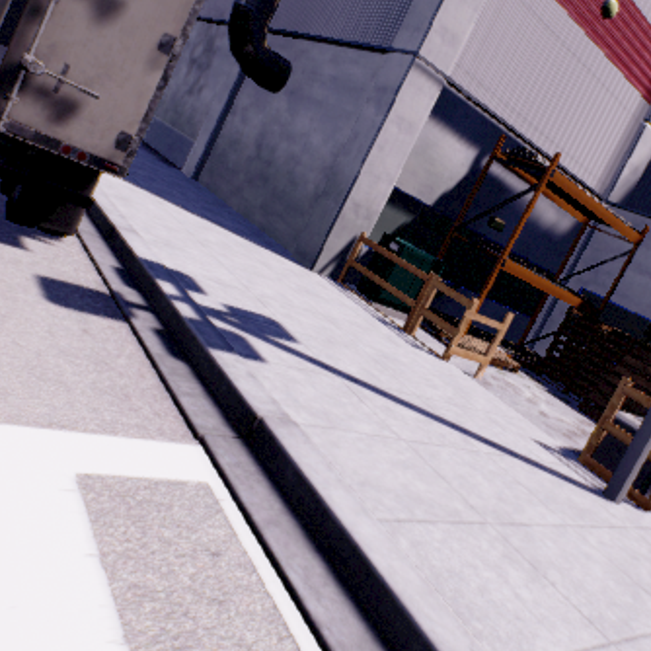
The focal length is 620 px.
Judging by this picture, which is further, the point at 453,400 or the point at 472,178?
the point at 472,178

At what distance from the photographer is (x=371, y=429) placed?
5.88m

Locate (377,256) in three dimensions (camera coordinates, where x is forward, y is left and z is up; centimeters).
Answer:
(1339, -118, 152)

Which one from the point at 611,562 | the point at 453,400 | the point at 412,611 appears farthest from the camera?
the point at 453,400

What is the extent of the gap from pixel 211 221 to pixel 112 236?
461cm

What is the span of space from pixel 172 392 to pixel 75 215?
11.4 feet

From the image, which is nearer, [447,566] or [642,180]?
[447,566]

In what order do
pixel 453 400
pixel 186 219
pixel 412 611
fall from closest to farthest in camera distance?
1. pixel 412 611
2. pixel 453 400
3. pixel 186 219

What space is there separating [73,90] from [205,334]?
2765 millimetres

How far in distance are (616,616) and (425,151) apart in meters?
10.9

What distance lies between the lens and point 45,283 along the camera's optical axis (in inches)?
261

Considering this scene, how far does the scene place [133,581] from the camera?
10.8 ft

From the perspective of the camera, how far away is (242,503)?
4239mm

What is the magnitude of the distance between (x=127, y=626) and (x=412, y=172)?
11.9 meters

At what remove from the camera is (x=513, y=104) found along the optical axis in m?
14.0

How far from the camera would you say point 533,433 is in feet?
27.9

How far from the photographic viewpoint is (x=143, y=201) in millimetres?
11885

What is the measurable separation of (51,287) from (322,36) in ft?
39.0

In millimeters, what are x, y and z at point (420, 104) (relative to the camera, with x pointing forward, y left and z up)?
(12671, -2020, 4651)

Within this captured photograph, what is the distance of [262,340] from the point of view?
7038 mm

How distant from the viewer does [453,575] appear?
4012 millimetres

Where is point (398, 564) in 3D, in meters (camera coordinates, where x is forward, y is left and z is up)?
(3.83, -0.47, -1.43)

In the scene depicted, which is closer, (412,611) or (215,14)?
(412,611)
